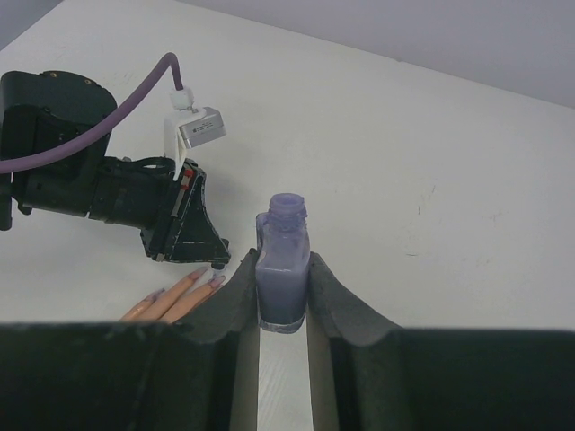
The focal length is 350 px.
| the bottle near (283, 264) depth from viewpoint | 118 mm. |
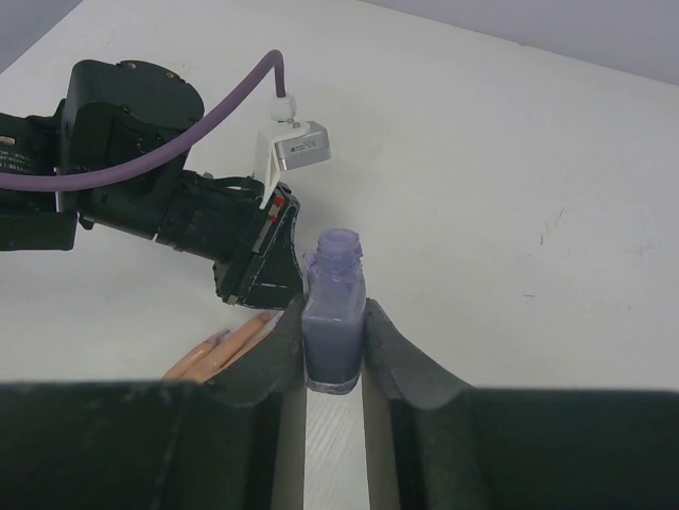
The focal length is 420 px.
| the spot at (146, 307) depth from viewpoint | 450 mm. |
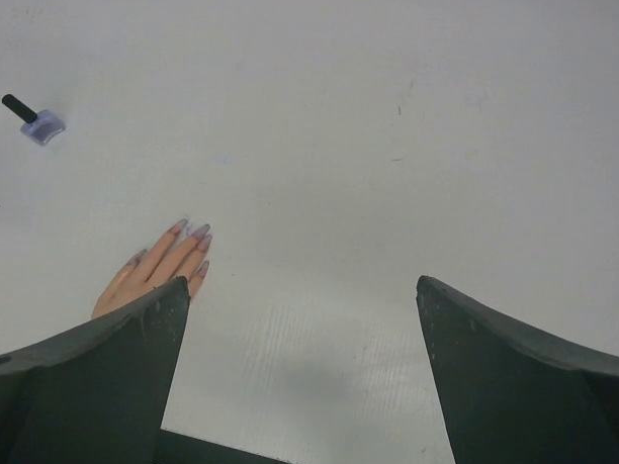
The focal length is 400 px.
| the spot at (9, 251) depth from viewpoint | 454 mm. |
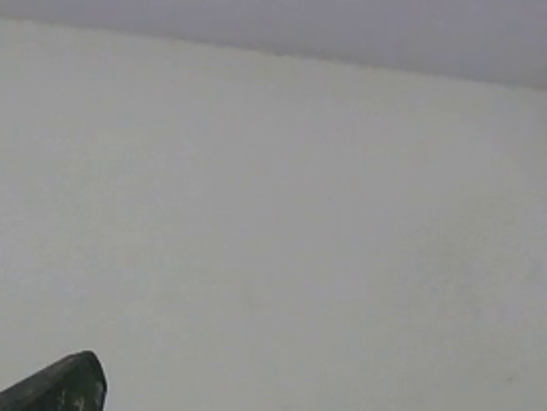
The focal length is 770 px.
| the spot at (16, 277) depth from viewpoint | 507 mm. |
